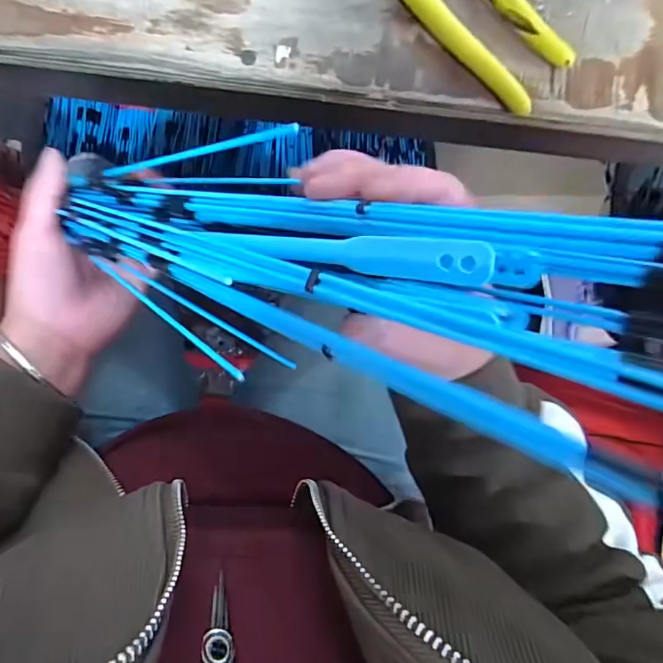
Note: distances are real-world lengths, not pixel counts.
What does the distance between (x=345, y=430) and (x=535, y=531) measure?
16.1 cm

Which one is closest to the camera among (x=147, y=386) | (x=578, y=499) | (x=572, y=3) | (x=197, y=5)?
(x=197, y=5)

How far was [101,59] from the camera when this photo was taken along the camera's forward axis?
0.809 feet

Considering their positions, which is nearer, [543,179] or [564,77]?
[564,77]

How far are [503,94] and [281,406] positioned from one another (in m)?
0.27

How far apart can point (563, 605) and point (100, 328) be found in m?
0.30

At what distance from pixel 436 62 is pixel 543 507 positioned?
258mm

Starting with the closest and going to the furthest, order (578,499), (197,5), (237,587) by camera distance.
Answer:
(237,587), (197,5), (578,499)

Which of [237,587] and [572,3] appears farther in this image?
[572,3]

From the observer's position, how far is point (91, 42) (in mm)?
242

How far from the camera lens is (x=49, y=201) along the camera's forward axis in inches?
10.18

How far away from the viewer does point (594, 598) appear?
27.1cm

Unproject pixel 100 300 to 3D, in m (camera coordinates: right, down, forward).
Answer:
(-0.147, -0.020, 0.281)

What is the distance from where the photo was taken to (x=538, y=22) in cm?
29.4

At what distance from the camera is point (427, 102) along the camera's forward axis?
0.29 metres

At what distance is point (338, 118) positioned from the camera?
0.86m

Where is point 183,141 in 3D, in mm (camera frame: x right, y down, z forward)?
(-249, -314, 753)

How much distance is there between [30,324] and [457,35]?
0.30m

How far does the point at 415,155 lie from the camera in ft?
2.56

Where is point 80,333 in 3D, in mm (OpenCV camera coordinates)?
(-155, 1, 272)

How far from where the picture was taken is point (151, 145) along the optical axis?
2.554 feet

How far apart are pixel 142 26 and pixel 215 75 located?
0.153ft

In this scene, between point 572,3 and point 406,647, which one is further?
point 572,3
